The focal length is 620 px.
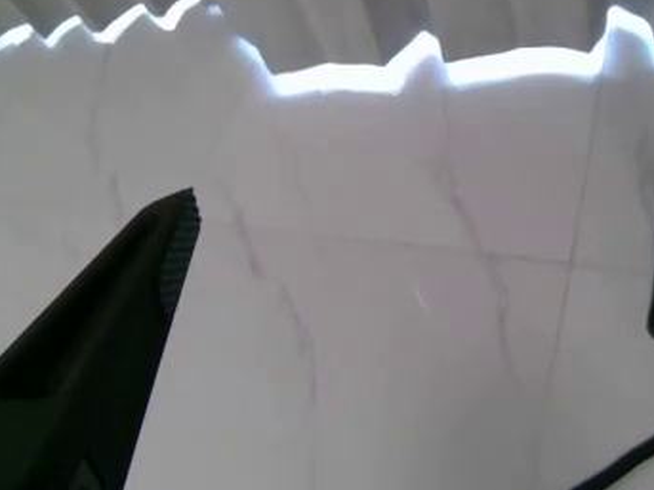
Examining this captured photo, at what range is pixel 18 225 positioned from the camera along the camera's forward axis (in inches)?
56.24

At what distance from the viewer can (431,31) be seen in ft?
3.977

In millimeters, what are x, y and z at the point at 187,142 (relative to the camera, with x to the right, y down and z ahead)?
(-293, -219, 1355)

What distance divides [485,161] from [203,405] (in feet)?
2.058

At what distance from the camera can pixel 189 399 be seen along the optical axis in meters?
1.061

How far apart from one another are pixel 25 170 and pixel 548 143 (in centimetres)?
117.4

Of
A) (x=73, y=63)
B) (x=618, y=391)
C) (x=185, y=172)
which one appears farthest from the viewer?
(x=73, y=63)

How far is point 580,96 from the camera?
1.059m

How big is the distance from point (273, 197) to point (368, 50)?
35.5 cm

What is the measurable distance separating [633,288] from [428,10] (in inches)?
25.67

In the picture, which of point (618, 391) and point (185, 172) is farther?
point (185, 172)

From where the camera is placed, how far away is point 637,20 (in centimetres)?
106.6

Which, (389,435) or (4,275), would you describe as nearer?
(389,435)

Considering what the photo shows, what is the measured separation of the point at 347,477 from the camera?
2.975 feet

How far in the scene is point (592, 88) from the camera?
3.468 feet

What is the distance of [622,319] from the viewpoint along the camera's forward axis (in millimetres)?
867

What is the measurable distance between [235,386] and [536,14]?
83.5 centimetres

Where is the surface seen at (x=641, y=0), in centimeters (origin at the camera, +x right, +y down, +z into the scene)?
(55.5, -43.1, 104.2)

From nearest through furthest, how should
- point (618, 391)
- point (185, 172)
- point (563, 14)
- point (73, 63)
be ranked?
1. point (618, 391)
2. point (563, 14)
3. point (185, 172)
4. point (73, 63)

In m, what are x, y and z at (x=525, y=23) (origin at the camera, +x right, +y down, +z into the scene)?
(0.367, -0.409, 1.115)

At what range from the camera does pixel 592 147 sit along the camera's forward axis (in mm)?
1008

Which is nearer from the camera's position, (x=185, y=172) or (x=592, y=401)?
(x=592, y=401)

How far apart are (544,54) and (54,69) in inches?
48.17
